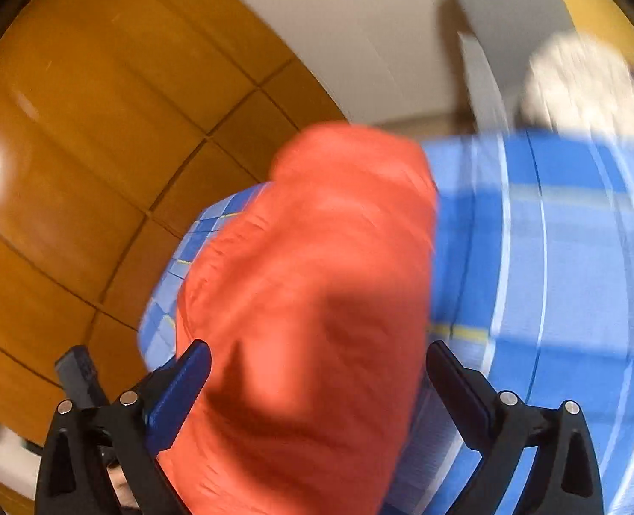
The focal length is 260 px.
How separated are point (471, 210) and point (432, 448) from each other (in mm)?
244

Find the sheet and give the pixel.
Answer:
(554,262)

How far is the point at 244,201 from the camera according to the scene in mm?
673

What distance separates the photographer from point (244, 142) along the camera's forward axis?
1069mm

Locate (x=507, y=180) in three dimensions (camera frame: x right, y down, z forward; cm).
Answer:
(22.2, -9.4, 24.3)

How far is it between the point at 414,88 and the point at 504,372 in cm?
138.9

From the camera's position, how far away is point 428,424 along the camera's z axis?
17.3 centimetres

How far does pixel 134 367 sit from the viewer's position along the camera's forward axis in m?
0.786

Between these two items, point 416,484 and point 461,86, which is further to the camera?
point 461,86

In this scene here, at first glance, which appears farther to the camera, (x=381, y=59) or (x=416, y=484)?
(x=381, y=59)

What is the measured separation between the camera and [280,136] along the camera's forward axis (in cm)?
119.9

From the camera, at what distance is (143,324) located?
2.364 feet

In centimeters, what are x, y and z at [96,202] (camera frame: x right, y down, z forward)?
(-77.1, -20.5, 67.6)

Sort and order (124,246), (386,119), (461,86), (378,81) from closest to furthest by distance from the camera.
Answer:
(124,246), (461,86), (378,81), (386,119)

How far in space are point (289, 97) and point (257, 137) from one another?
12.86 inches

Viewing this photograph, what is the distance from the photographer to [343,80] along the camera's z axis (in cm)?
125.2

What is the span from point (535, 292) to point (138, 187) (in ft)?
3.545

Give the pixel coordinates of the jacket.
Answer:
[328,240]

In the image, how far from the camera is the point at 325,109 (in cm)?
138.7
